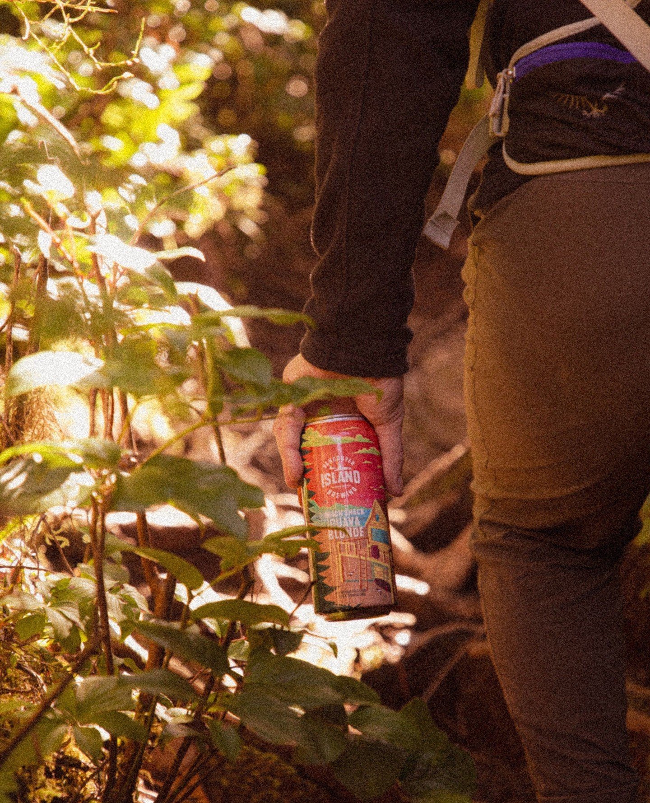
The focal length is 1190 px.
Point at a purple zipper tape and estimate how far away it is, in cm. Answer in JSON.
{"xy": [570, 53], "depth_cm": 93.9}
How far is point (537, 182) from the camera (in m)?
0.967
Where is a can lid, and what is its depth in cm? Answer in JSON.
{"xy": [336, 417], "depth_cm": 108.4}
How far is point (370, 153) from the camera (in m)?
1.027
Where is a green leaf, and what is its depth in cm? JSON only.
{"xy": [189, 492], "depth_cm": 73.0}
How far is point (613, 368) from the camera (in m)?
0.941
